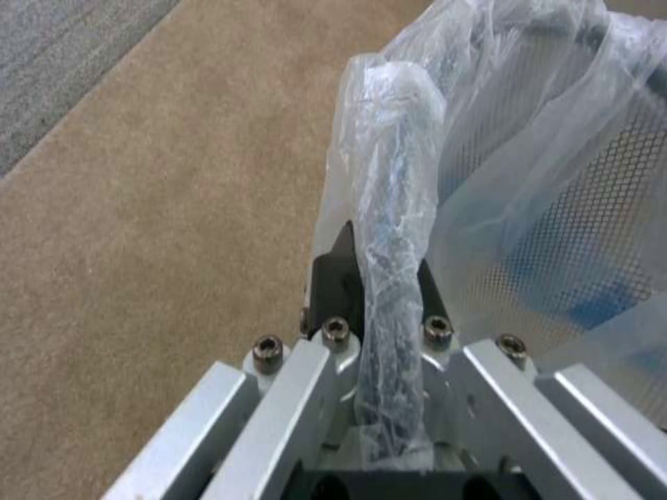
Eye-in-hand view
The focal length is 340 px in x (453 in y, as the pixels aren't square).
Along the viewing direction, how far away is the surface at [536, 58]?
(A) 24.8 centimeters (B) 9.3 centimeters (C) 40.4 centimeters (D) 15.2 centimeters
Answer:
D
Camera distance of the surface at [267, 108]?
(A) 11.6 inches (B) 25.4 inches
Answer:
B
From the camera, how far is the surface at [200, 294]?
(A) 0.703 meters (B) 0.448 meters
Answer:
B
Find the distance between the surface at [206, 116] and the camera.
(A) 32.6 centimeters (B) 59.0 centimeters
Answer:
B
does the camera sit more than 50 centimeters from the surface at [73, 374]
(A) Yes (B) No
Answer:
B
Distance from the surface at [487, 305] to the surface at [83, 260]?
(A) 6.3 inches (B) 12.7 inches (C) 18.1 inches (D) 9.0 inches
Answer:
C
